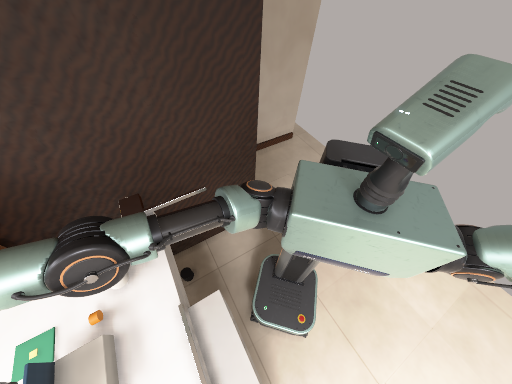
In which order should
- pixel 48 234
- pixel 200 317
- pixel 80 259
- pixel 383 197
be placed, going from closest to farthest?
pixel 80 259, pixel 383 197, pixel 200 317, pixel 48 234

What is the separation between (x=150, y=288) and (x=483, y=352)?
7.328 ft

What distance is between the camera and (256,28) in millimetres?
770

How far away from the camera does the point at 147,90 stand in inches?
28.53

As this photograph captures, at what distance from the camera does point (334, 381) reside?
4.001ft

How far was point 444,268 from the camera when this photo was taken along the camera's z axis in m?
0.386

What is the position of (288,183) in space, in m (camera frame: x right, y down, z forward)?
(0.386, -0.101, 2.252)

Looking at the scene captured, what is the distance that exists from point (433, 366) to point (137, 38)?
240.1cm

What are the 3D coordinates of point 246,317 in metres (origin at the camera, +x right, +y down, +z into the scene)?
(-0.071, 0.938, 1.416)

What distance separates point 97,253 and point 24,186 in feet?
2.712

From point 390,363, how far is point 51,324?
6.122ft

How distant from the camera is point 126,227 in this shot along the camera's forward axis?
303mm

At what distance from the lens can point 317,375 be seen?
4.049 ft

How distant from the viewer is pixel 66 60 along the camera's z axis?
1.860 feet

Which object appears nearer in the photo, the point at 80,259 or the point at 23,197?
the point at 80,259

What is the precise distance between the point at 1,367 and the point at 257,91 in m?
1.355

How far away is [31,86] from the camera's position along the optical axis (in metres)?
0.567

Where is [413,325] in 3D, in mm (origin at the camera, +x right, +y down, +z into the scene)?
(1181, 1001, 1421)

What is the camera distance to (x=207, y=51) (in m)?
0.737

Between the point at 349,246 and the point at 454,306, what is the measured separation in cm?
194.0

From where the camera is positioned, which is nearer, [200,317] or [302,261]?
[200,317]

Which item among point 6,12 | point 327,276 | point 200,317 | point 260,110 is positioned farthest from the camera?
point 260,110

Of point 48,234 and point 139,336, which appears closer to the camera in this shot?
point 139,336
